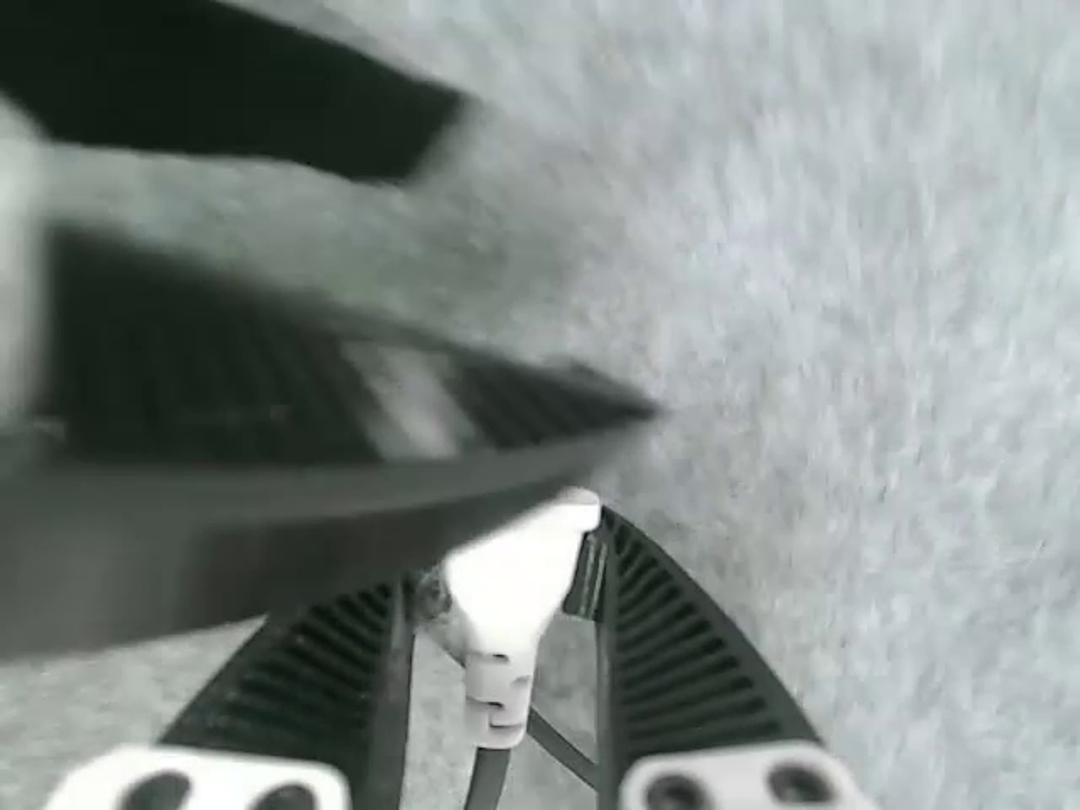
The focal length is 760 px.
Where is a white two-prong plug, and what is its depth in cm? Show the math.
Location: (508, 588)
Edges: (447, 589), (548, 624)
Apparent size = sqrt((548 - 447)^2 + (624 - 589)^2) = 107 px
Real size: about 1.7 cm
Distance = focal length * real size / apparent size = 760 * 1.7 / 107 = 12.1 cm
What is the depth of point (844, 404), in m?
0.216
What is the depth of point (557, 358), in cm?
19.5
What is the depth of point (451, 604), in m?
0.115
